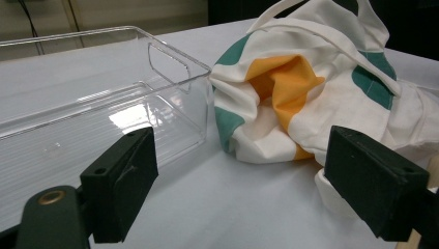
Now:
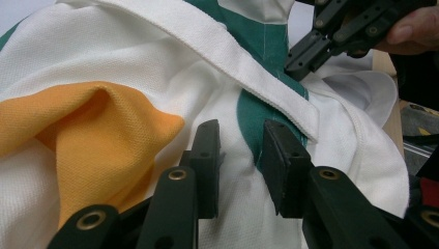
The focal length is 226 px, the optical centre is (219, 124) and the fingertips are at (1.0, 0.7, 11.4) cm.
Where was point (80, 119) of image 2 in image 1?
[283, 69]
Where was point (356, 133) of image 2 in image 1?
[423, 109]
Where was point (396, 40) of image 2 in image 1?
out of view
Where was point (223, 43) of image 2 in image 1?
[349, 44]
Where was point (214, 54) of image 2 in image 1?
[345, 47]
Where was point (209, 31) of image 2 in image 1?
[342, 38]
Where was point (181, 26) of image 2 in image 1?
[329, 35]
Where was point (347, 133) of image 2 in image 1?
[416, 109]
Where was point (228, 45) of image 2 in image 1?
[351, 45]
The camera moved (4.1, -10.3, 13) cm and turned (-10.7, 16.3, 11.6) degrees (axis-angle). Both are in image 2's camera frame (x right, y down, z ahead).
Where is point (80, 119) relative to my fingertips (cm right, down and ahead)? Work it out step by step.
In image 1: (283, 69)
Lens distortion: small
Corrected for the turn = (283, 69) rotated by (10.7, -16.3, -11.6) degrees = (202, 18)
Shift in x = 202 - 80 = 122 px
Pixels from centre = 202 - 219 = -17 px
Depth = (focal length * move right - pixels from centre * move ahead) / shift = (226 * 4.1 - (-17) * 13) / 122 = (926.6 - (-221)) / 122 = 1147.6 / 122 = 9.4 cm
Right of the camera = (x - centre x) * depth / focal length = (80 - 219) * 9.4 / 226 = -5.8 cm
Down from the camera = (y - centre y) * depth / focal length = (119 - 124) * 9.4 / 226 = -0.2 cm
From the fingertips = (right, down, depth) - fingertips = (-5.8, -0.2, 9.4) - (1.0, 0.7, 11.4) = (-6.8, -0.9, -2.0) cm
Would the fingertips close on that exact spot? no
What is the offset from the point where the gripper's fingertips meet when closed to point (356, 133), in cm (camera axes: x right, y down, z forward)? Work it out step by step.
In image 1: (423, 109)
Lens distortion: small
Corrected for the turn = (423, 109) rotated by (10.7, -16.3, -11.6) degrees = (324, 43)
Shift in y = 43 - 133 = -90 px
Pixels from centre = 43 - 124 = -81 px
Depth = (focal length * move down - pixels from centre * move ahead) / shift = (226 * (-10.3) - (-81) * 13) / (-90) = (-2327.8 - (-1053)) / (-90) = -1274.8 / (-90) = 14.2 cm
Right of the camera = (x - centre x) * depth / focal length = (356 - 219) * 14.2 / 226 = 8.6 cm
Down from the camera = (y - centre y) * depth / focal length = (133 - 124) * 14.2 / 226 = 0.6 cm
From the fingertips = (right, down, depth) - fingertips = (8.6, 0.6, 14.2) - (1.0, 0.7, 11.4) = (7.6, -0.1, 2.8) cm
Would the fingertips close on that exact spot? no
